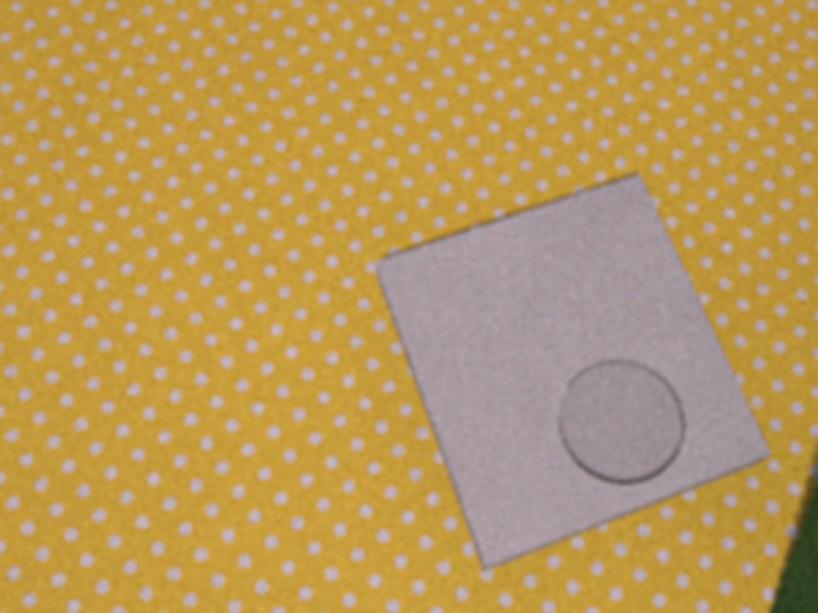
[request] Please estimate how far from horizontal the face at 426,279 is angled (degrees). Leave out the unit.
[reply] 0
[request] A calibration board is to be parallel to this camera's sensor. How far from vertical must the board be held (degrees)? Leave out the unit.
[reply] 71
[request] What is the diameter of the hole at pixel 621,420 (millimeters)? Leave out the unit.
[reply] 41
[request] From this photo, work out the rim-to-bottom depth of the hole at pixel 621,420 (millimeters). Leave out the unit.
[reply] 6
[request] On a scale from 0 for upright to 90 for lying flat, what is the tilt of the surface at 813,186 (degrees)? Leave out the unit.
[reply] 90
